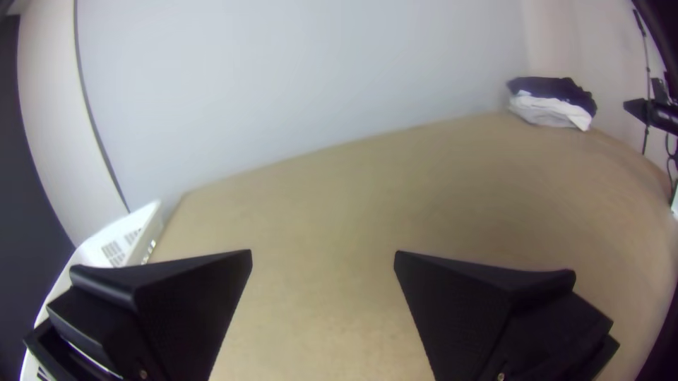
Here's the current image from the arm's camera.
From the camera's point of view, is pixel (186,128) more than 60 inches away? (Y/N)
=> N
How far does pixel (313,92) sit from pixel (316,191) (inches)? No need to be exact. Just the number.
=> 17
Would you say pixel (313,92) is behind pixel (295,352), depth-wise, from the camera's view? (Y/N)
=> Y
How far is pixel (123,199) from me, looking through this camera (inches)? No need to be exact. Just the number.
=> 28
